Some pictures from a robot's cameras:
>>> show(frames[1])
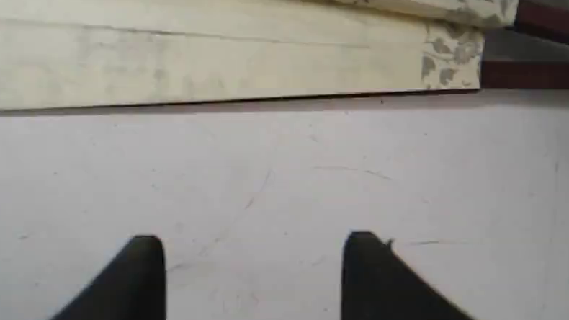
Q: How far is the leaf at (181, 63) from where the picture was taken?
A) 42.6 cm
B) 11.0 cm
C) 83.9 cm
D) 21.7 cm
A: D) 21.7 cm
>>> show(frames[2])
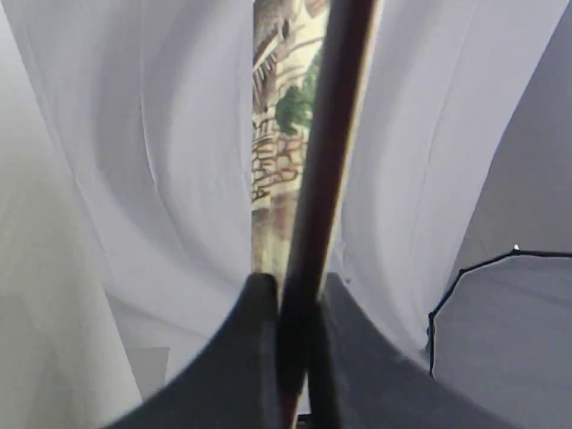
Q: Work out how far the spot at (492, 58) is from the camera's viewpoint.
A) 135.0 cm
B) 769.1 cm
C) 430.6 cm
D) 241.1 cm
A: A) 135.0 cm
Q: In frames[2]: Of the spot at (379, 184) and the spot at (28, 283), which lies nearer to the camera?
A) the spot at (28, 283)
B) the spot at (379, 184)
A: A) the spot at (28, 283)
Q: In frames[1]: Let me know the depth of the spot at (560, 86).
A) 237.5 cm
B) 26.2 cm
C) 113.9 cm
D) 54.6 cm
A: B) 26.2 cm
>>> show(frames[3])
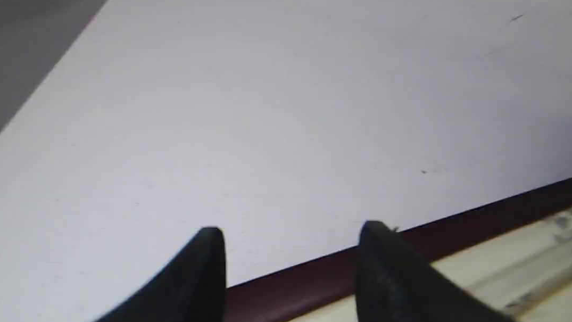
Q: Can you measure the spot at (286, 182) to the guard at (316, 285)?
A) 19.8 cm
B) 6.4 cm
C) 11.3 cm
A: B) 6.4 cm
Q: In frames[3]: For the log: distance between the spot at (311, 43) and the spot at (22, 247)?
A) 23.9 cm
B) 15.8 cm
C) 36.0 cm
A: A) 23.9 cm
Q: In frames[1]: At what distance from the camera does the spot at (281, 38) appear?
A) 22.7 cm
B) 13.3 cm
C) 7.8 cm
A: A) 22.7 cm
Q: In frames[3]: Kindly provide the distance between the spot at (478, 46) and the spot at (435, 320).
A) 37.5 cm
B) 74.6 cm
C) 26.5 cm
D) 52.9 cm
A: C) 26.5 cm
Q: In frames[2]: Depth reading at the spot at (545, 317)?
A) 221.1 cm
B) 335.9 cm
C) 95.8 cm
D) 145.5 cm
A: A) 221.1 cm
